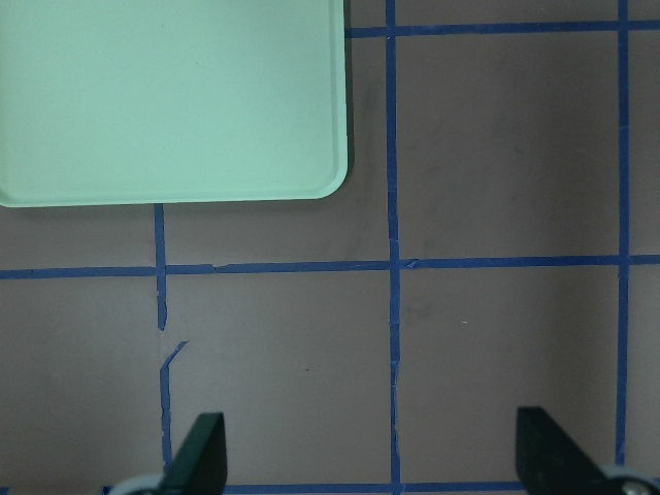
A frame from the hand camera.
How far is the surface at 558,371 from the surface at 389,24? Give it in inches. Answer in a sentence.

Between the surface at 558,371 and the surface at 389,24, the distance is 15.8 inches.

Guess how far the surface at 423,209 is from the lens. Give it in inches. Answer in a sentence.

Judging by eye, the surface at 423,209 is 19.5 inches from the camera.

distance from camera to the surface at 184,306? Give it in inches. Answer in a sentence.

Seen from the camera, the surface at 184,306 lies at a depth of 19.8 inches.

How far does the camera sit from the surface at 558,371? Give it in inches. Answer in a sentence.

Looking through the camera, the surface at 558,371 is about 19.9 inches away.

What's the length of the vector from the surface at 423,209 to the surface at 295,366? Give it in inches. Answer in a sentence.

The surface at 295,366 lies at a distance from the surface at 423,209 of about 8.4 inches.

